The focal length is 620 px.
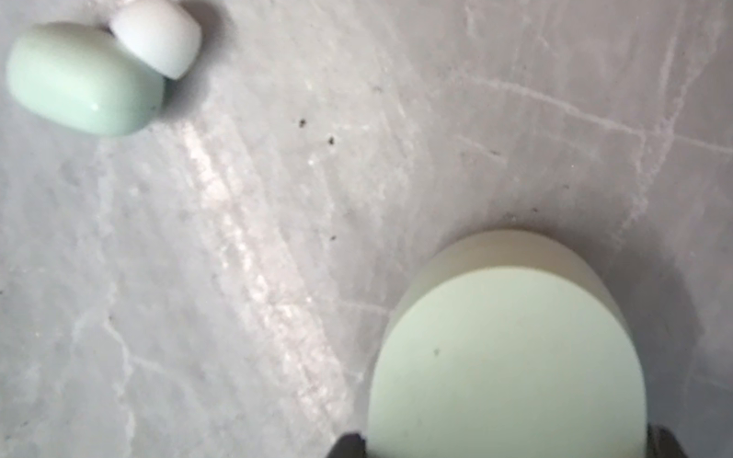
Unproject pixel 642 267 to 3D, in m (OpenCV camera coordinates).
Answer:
(0.049, 0.007, 0.106)

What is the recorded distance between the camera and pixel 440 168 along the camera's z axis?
108mm

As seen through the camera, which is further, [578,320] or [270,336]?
[270,336]

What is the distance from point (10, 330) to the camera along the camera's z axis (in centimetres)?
13.1

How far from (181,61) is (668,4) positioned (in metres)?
0.080

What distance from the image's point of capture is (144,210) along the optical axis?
0.120 meters

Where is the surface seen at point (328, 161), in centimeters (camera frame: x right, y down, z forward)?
(-0.6, -1.1, 11.2)

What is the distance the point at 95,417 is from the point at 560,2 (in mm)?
108

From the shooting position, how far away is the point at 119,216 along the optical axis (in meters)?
0.121

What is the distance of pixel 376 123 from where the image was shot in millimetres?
108

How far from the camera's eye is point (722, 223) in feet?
0.332

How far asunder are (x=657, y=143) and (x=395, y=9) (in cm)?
5.0

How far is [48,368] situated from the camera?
13.1 cm

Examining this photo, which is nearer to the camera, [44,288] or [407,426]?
[407,426]

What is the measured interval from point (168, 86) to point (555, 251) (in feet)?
0.230

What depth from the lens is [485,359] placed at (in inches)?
3.46

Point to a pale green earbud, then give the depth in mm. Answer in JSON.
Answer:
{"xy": [84, 78], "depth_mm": 101}

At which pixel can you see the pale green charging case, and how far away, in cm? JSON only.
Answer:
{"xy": [505, 338], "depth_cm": 8.7}

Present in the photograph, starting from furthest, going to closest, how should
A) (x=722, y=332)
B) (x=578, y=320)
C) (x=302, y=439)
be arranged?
(x=302, y=439) → (x=722, y=332) → (x=578, y=320)
